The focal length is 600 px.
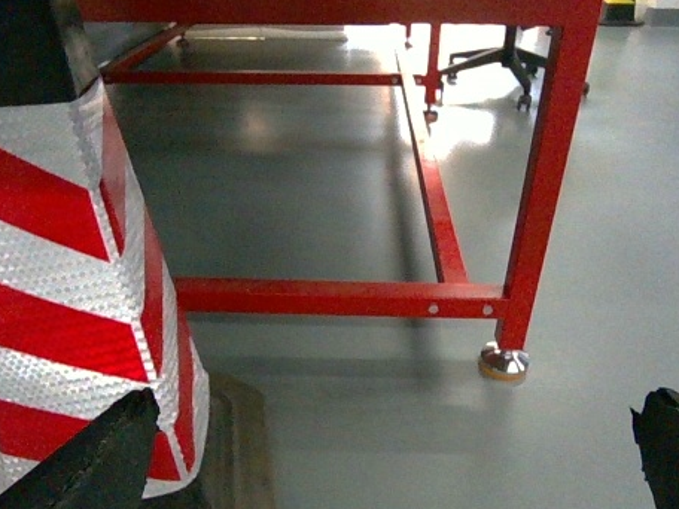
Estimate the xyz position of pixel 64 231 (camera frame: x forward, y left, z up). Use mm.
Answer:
(512, 236, 20)

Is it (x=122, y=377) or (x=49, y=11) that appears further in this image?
(x=122, y=377)

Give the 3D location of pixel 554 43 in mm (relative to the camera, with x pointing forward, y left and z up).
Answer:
(707, -254, 249)

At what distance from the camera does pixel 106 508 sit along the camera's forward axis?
8.1 cm

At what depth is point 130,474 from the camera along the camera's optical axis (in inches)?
3.46

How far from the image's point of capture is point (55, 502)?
0.231ft

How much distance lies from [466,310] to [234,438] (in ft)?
1.273

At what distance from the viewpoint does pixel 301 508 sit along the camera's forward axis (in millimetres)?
743

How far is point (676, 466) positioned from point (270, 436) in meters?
0.808

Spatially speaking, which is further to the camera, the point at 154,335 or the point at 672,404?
the point at 154,335

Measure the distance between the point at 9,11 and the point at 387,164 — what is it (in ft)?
4.580

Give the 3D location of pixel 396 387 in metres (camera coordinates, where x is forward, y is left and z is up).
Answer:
(0.940, -0.091, -0.212)

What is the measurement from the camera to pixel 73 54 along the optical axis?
0.488 meters

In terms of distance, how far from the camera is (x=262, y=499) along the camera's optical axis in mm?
723

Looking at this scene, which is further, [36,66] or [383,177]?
[383,177]

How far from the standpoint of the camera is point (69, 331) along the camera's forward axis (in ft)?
1.795

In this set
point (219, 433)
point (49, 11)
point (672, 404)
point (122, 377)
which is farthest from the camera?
point (219, 433)

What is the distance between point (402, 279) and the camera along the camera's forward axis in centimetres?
121.2

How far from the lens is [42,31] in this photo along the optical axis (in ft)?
1.497

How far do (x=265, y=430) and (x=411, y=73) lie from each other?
1662 mm

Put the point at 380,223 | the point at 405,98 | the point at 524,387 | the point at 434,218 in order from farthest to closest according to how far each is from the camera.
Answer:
the point at 405,98
the point at 380,223
the point at 434,218
the point at 524,387

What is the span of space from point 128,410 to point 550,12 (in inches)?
27.56

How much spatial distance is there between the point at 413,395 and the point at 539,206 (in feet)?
1.138
